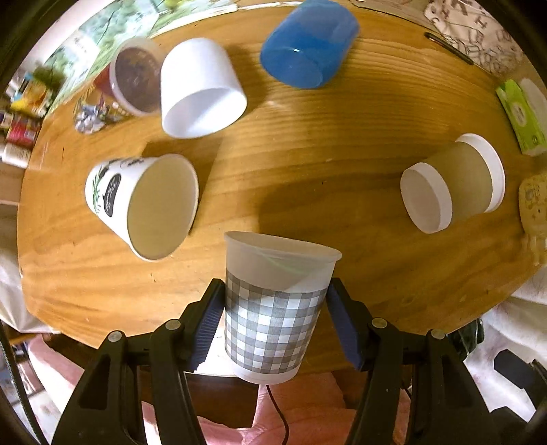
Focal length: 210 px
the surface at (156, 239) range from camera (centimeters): 12.6
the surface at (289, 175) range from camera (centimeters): 16.4
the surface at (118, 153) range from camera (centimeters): 17.5
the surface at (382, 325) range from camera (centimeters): 7.2
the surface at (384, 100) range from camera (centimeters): 16.2
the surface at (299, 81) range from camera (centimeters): 15.1
